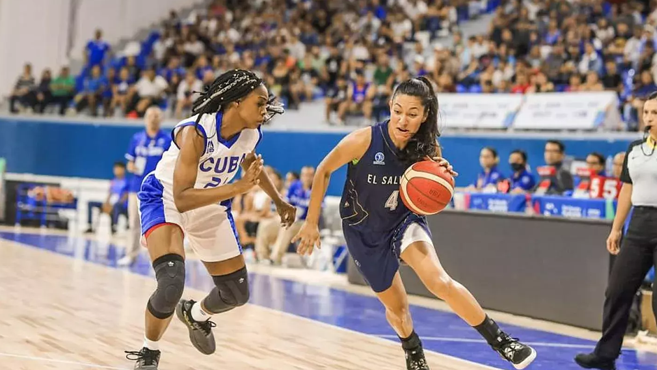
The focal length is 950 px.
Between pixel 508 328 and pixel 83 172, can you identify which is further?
pixel 83 172

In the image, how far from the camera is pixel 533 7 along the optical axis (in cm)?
1889

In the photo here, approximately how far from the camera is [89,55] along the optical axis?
83.1 feet

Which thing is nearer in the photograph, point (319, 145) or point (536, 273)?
point (536, 273)

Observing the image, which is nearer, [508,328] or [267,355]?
[267,355]

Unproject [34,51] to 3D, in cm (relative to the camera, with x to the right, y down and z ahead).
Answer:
(-795, -359, 2580)

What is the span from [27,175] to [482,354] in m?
16.4

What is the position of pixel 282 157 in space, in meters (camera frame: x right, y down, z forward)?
(-0.91, -0.54, 18.57)

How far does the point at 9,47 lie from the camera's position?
25.3m

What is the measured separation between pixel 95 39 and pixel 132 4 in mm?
2224

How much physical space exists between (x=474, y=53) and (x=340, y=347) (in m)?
11.8

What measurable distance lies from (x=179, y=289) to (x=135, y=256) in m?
8.10

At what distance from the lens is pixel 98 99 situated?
74.3ft

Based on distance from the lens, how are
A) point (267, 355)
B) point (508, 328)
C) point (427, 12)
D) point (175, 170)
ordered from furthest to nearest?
point (427, 12) → point (508, 328) → point (267, 355) → point (175, 170)

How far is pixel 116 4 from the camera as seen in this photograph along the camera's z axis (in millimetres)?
27419

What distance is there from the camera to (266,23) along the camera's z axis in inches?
943

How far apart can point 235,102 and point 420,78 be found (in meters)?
1.08

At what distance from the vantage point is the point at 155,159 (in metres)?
11.5

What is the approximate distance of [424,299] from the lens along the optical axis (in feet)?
35.9

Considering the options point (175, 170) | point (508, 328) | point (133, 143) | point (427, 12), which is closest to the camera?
point (175, 170)

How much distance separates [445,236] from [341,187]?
651cm

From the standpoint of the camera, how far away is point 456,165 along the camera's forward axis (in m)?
15.7

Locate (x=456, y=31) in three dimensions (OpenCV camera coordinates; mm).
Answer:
(2593, -3103, 19258)
